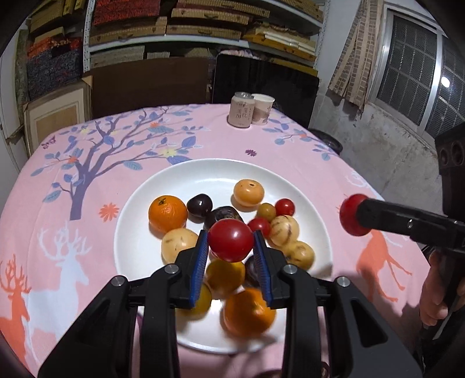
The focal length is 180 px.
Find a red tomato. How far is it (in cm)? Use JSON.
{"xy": [230, 236], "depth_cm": 10.8}
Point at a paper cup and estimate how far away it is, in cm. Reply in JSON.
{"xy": [264, 103], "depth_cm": 45.5}
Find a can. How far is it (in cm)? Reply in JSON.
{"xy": [243, 103], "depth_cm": 42.5}
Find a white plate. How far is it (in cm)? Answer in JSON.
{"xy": [138, 249], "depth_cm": 17.4}
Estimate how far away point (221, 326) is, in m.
0.136
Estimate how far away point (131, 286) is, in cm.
6.7
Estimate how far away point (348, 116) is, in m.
1.219
